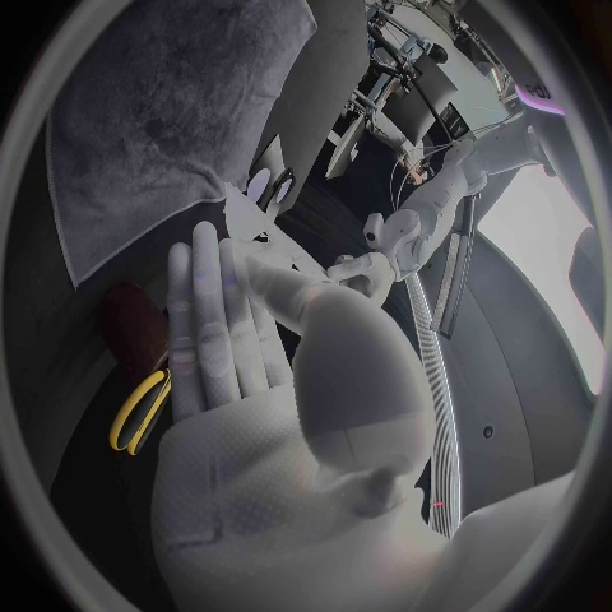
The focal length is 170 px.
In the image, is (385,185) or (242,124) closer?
(242,124)

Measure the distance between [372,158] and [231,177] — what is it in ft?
8.430

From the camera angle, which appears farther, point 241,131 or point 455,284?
point 455,284

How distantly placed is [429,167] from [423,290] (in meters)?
1.403

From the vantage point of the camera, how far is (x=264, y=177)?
1.216 feet

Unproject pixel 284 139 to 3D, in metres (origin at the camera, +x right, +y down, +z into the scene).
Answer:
(-0.040, -0.320, 0.337)

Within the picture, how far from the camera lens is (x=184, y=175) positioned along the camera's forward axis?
0.167 meters

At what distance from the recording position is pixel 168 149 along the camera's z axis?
125mm

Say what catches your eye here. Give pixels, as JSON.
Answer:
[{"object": "yellow-handled scissors", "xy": [142, 408]}]

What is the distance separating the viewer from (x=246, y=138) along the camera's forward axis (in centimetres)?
23.0

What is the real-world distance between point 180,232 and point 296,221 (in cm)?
131.2

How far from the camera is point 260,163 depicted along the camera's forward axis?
1.037 feet

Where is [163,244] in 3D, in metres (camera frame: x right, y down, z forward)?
(-0.206, -0.074, 0.201)

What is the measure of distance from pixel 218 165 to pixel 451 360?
1.841m

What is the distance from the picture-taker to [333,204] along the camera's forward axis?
207.2cm

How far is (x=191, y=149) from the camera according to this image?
0.505ft

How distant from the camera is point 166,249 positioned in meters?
0.212

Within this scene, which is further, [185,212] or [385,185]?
[385,185]
